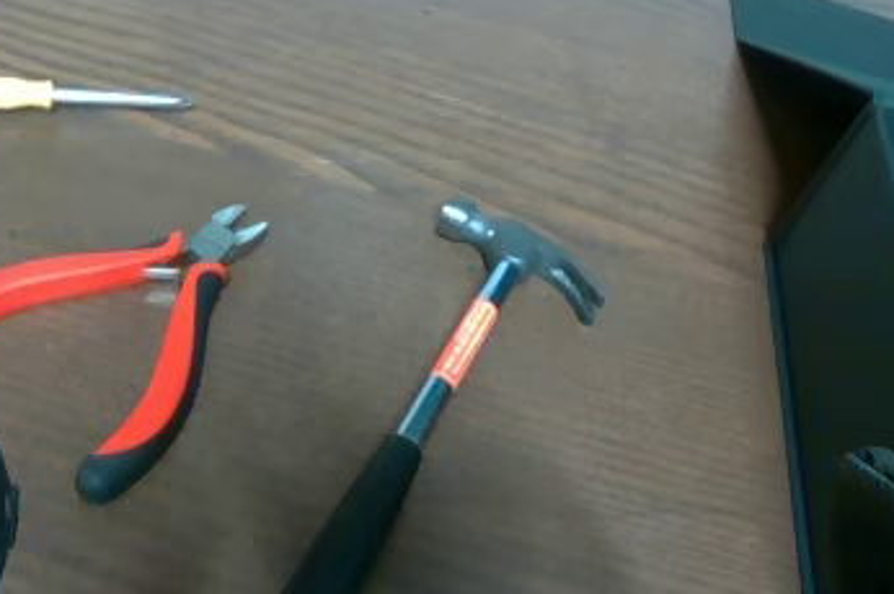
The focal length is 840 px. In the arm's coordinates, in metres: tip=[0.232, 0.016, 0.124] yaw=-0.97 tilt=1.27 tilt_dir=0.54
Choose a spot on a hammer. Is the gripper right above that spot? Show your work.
Hammer: at (518, 254)
Going straight down, the gripper lands: below the image
Error right in the image ≈ 0.060 m
Error up in the image ≈ 0.157 m
Image right, in the arm's axes = (cos(yaw), sin(yaw)) = (cos(-0.97), sin(-0.97)) = (0.565, -0.825)
Image up, in the arm's axes = (-sin(yaw), cos(yaw)) = (0.825, 0.565)
Move = error right × image right + error up × image up = 0.060 × (0.565, -0.825) + 0.157 × (0.825, 0.565) = (0.163, 0.039) m
Goal = tip + move = (0.232, 0.016) + (0.163, 0.039) = (0.395, 0.055) m
Distance to move = √(0.163² + 0.039²) = 0.168 m
Lined up (within 0.02 m)? 0.168 ≥ 0.02, so no
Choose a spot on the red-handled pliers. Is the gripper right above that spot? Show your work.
Red-handled pliers: at (37, 282)
Going straight down, the gripper lands: below the image
Error right in the image ≈ -0.093 m
Error up in the image ≈ 0.119 m
Image right, in the arm's axes = (cos(yaw), sin(yaw)) = (cos(-0.97), sin(-0.97)) = (0.565, -0.825)
Image up, in the arm's axes = (-sin(yaw), cos(yaw)) = (0.825, 0.565)
Move = error right × image right + error up × image up = -0.093 × (0.565, -0.825) + 0.119 × (0.825, 0.565) = (0.046, 0.144) m
Goal = tip + move = (0.232, 0.016) + (0.046, 0.144) = (0.278, 0.160) m
Distance to move = √(0.046² + 0.144²) = 0.151 m
Lined up (within 0.02 m)? 0.151 ≥ 0.02, so no
